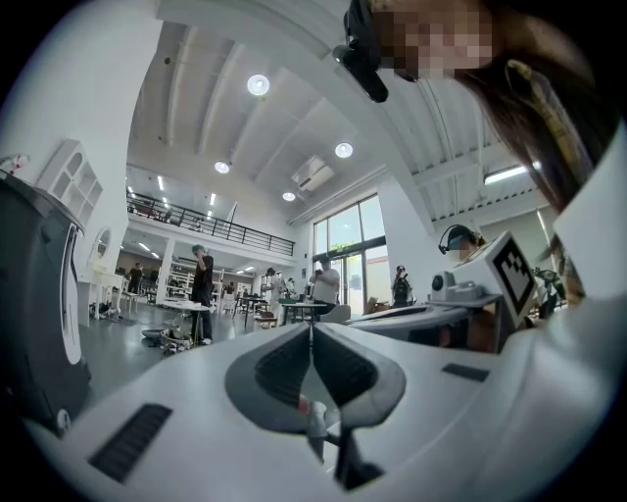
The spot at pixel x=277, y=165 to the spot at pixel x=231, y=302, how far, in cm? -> approx. 526.7 centimeters
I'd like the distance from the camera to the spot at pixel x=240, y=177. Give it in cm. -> approx. 530.9 centimeters
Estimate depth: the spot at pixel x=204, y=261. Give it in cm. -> approx. 207.4 centimeters
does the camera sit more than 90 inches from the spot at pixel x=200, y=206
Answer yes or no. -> yes
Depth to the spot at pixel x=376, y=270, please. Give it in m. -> approx. 4.205 meters
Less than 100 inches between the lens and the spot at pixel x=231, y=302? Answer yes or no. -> no
